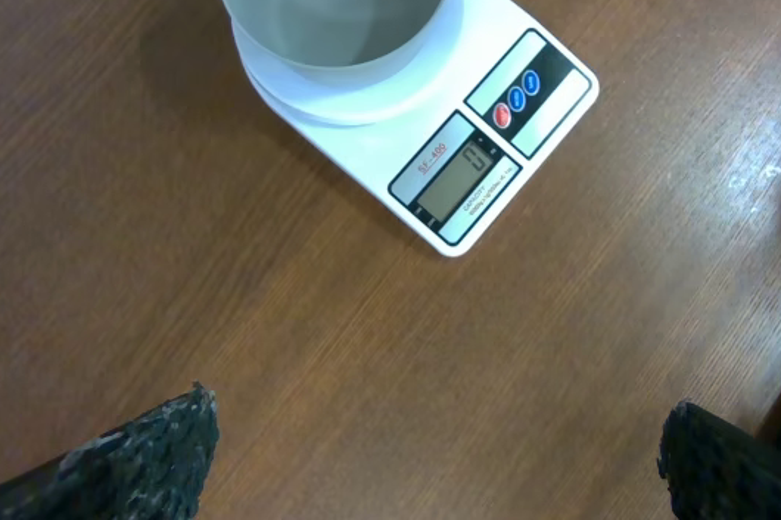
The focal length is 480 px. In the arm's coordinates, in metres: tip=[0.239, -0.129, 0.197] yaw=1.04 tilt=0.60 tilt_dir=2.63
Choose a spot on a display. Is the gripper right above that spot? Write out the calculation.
Display: at (470, 164)
Going straight down, the gripper lands at: (449, 356)
Gap right in the picture ≈ 0.013 m
Gap up in the picture ≈ 0.118 m
Picture right, in the arm's axes = (cos(yaw), sin(yaw)) = (cos(1.04), sin(1.04)) = (0.506, 0.862)
Picture up, in the arm's axes = (-sin(yaw), cos(yaw)) = (-0.862, 0.506)
Move = gap right × picture right + gap up × picture up = 0.013 × (0.506, 0.862) + 0.118 × (-0.862, 0.506) = (-0.095, 0.071) m
New position = tip + move = (0.239, -0.129) + (-0.095, 0.071) = (0.144, -0.058) m
Distance to move = √((-0.095)² + 0.071²) = 0.119 m
Lined up (within 0.02 m)? 0.119 ≥ 0.02, so no
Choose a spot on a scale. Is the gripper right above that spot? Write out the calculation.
Scale: at (441, 134)
Going straight down, the gripper lands at: (449, 356)
Gap right in the picture ≈ -0.006 m
Gap up in the picture ≈ 0.136 m
Picture right, in the arm's axes = (cos(yaw), sin(yaw)) = (cos(1.04), sin(1.04)) = (0.506, 0.862)
Picture up, in the arm's axes = (-sin(yaw), cos(yaw)) = (-0.862, 0.506)
Move = gap right × picture right + gap up × picture up = -0.006 × (0.506, 0.862) + 0.136 × (-0.862, 0.506) = (-0.120, 0.064) m
New position = tip + move = (0.239, -0.129) + (-0.120, 0.064) = (0.119, -0.065) m
Distance to move = √((-0.120)² + 0.064²) = 0.136 m
Lined up (within 0.02 m)? 0.136 ≥ 0.02, so no
